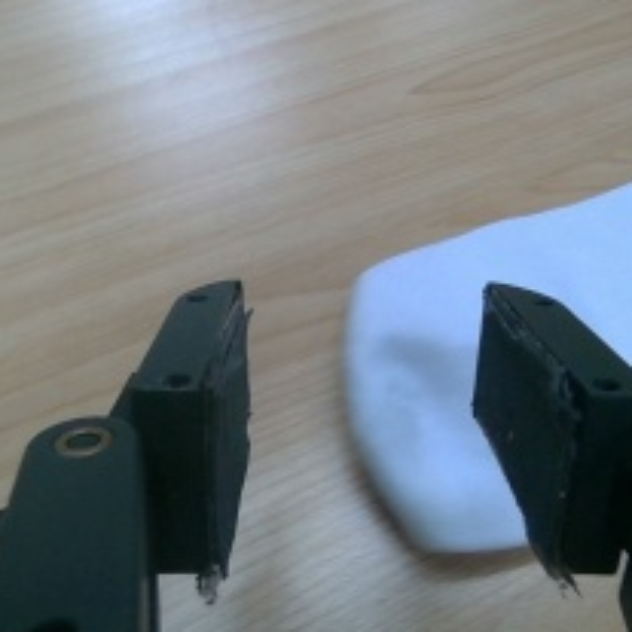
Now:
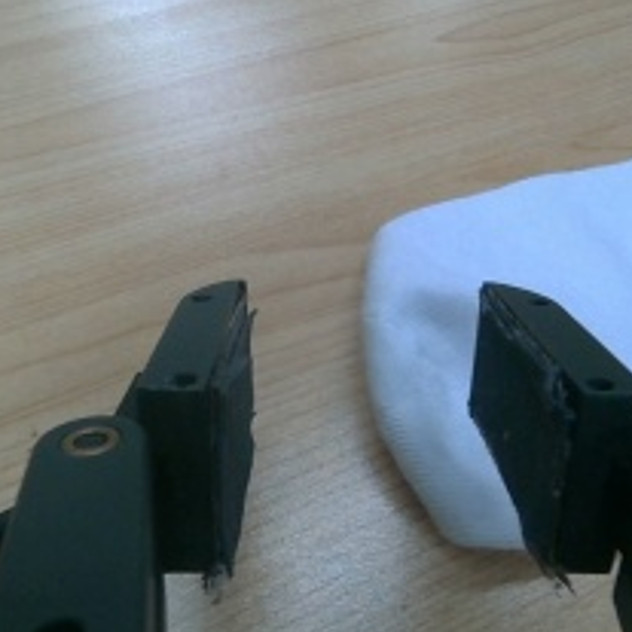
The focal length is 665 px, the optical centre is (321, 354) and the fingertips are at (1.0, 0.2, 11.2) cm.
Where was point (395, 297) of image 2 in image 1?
[370, 341]
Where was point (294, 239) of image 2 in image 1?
[285, 287]
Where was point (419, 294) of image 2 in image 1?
[391, 338]
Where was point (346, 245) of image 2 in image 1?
[330, 291]
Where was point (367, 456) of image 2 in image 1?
[349, 476]
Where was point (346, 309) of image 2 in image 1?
[330, 349]
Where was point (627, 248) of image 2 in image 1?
[577, 284]
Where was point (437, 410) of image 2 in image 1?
[407, 436]
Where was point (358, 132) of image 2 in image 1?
[341, 184]
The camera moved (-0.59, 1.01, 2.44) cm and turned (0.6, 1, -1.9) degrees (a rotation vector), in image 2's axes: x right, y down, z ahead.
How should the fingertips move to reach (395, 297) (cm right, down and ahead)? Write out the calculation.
Same point in image 1: (370, 341)
Lens distortion: small
Corrected for the turn = (370, 341) rotated by (-0.6, -1, 1.9) degrees = (359, 349)
Shift in y = 349 - 297 = 52 px
Pixels from centre = 349 - 354 = -5 px
Depth = (focal length · move down - pixels from centre · move ahead) / shift = (665 · 1.01 - (-5) · 2.44) / 52 = (671.65 - (-12.2)) / 52 = 683.85 / 52 = 13.2 cm
Right of the camera = (x - centre x) · depth / focal length = (395 - 321) · 13.2 / 665 = 1.5 cm
Down from the camera = (y - centre y) · depth / focal length = (297 - 354) · 13.2 / 665 = -1.1 cm
Offset = (right, down, depth) - fingertips = (1.5, -1.1, 13.2) - (1.0, 0.2, 11.2) = (0.5, -1.3, 2.0) cm
If I closed now, would that point be between the fingertips? no
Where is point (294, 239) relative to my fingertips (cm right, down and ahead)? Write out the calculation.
Same point in image 1: (285, 287)
Lens distortion: small
Corrected for the turn = (285, 287) rotated by (-0.6, -1, 1.9) degrees = (276, 293)
Shift in y = 293 - 239 = 54 px
Pixels from centre = 293 - 354 = -61 px
Depth = (focal length · move down - pixels from centre · move ahead) / shift = (665 · 1.01 - (-61) · 2.44) / 54 = (671.65 - (-148.84)) / 54 = 820.49 / 54 = 15.2 cm
Right of the camera = (x - centre x) · depth / focal length = (294 - 321) · 15.2 / 665 = -0.6 cm
Down from the camera = (y - centre y) · depth / focal length = (239 - 354) · 15.2 / 665 = -2.6 cm
Offset = (right, down, depth) - fingertips = (-0.6, -2.6, 15.2) - (1.0, 0.2, 11.2) = (-1.6, -2.8, 4.0) cm
If I closed now, would that point be between the fingertips? no
